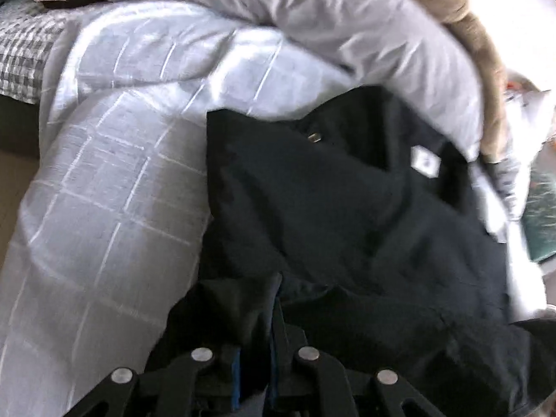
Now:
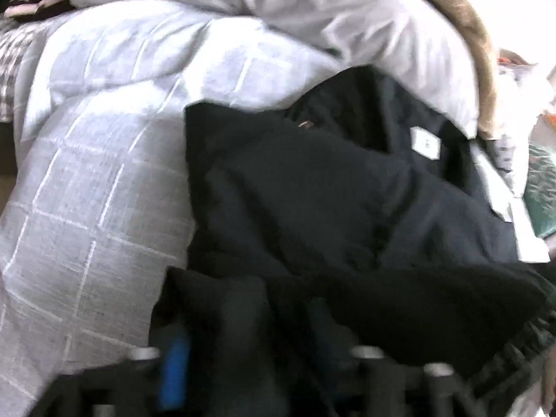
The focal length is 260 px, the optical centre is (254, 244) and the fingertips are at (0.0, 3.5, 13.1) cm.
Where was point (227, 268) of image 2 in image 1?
[235, 257]
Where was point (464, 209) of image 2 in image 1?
[454, 227]
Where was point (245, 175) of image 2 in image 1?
[258, 178]
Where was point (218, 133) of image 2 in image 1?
[235, 138]
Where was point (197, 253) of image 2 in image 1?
[210, 241]
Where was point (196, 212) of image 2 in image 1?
[211, 206]
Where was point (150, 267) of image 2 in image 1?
[166, 250]
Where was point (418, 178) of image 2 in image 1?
[411, 195]
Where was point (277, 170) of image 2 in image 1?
[285, 178]
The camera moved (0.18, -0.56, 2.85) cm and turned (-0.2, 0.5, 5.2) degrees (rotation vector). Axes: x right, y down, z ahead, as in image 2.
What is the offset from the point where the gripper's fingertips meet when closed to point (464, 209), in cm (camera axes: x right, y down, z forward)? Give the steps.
Match in image 1: (454, 227)
Lens distortion: too large to triangulate
Depth by eye ≈ 20.6 cm
Right of the camera ≈ 22.2 cm
Down from the camera ≈ -3.7 cm
Offset = (right, down, depth) - fingertips = (22.2, -3.7, 20.6) - (0.0, 3.5, 13.1) = (22.2, -7.2, 7.5) cm
Is that point where the fingertips would close? no
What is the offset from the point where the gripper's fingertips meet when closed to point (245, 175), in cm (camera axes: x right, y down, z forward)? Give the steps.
Match in image 1: (258, 178)
Lens distortion: small
With the camera's turn undone = (258, 178) rotated by (0.2, -0.5, -5.2) degrees = (250, 177)
Shift in x = 250 - 245 = 5 px, too small to triangulate
Depth by eye ≈ 17.9 cm
Right of the camera ≈ -0.6 cm
Down from the camera ≈ -4.9 cm
Offset = (right, down, depth) - fingertips = (-0.6, -4.9, 17.9) - (0.0, 3.5, 13.1) = (-0.6, -8.4, 4.8) cm
Is that point where the fingertips would close? no
